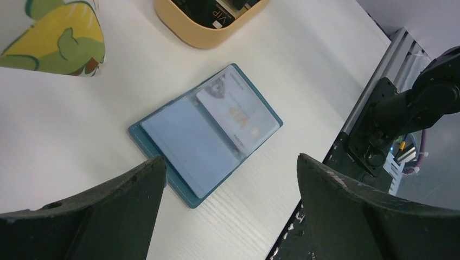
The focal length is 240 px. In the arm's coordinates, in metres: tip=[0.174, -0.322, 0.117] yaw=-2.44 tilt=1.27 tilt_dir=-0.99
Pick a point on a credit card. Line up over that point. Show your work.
Credit card: pixel (230, 101)
Spot straight below the gripper: (194, 182)
Error right in the image ≈ 0.034 m
Error up in the image ≈ 0.092 m
Image right, in the arm's axes = (cos(yaw), sin(yaw)) = (cos(-2.44), sin(-2.44)) = (-0.764, -0.645)
Image up, in the arm's axes = (-sin(yaw), cos(yaw)) = (0.645, -0.764)
Move = error right × image right + error up × image up = 0.034 × (-0.764, -0.645) + 0.092 × (0.645, -0.764) = (0.033, -0.092) m
Target = tip + move = (0.174, -0.322) + (0.033, -0.092) = (0.207, -0.414) m
Length of the move = √(0.033² + (-0.092)²) = 0.098 m
Lined up before the move (within 0.02 m)? 0.098 ≥ 0.02, so no
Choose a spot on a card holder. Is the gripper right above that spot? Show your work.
Card holder: pixel (190, 132)
Spot straight below the gripper: (194, 182)
Error right in the image ≈ -0.008 m
Error up in the image ≈ 0.050 m
Image right, in the arm's axes = (cos(yaw), sin(yaw)) = (cos(-2.44), sin(-2.44)) = (-0.764, -0.645)
Image up, in the arm's axes = (-sin(yaw), cos(yaw)) = (0.645, -0.764)
Move = error right × image right + error up × image up = -0.008 × (-0.764, -0.645) + 0.050 × (0.645, -0.764) = (0.038, -0.033) m
Target = tip + move = (0.174, -0.322) + (0.038, -0.033) = (0.212, -0.355) m
Length of the move = √(0.038² + (-0.033)²) = 0.050 m
Lined up (within 0.02 m)? 0.050 ≥ 0.02, so no
